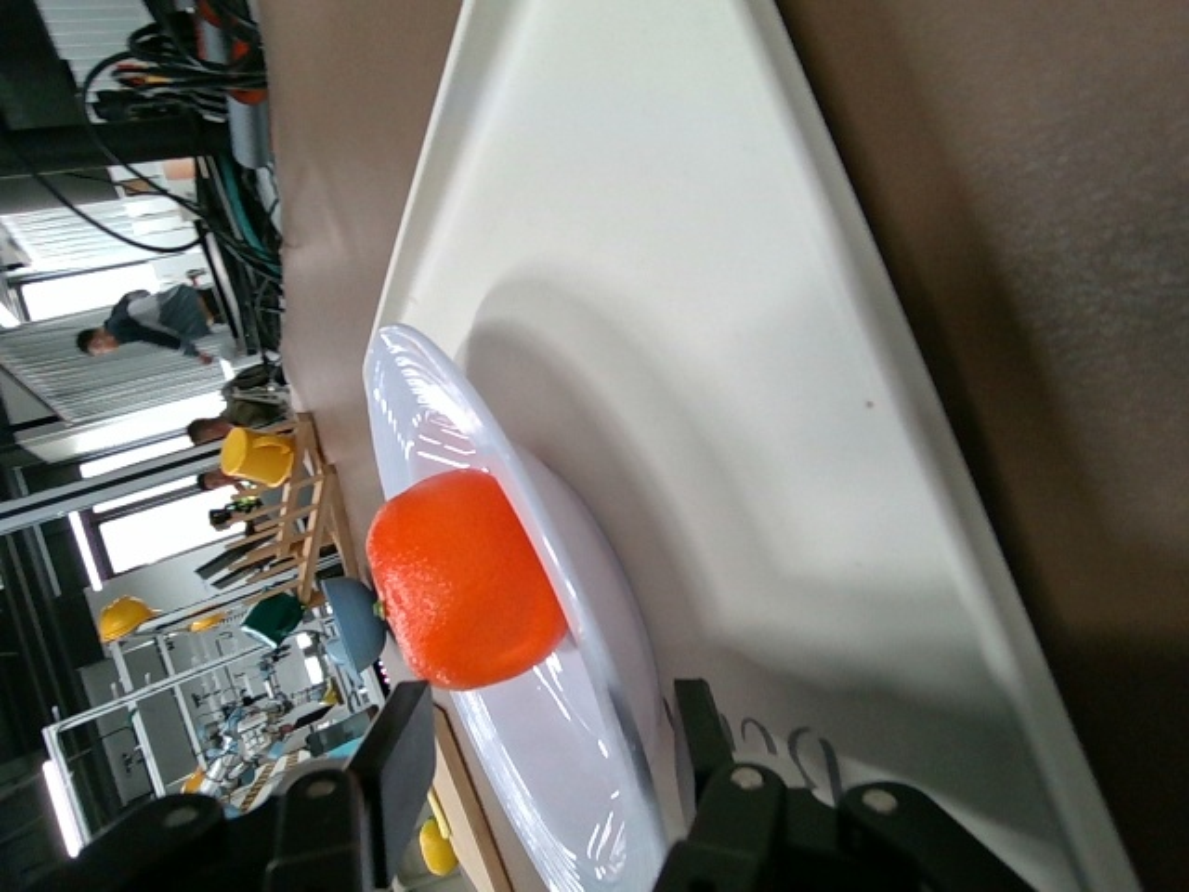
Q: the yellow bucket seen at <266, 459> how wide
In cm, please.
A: 6.3 cm
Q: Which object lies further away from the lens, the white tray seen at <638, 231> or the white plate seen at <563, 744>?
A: the white plate
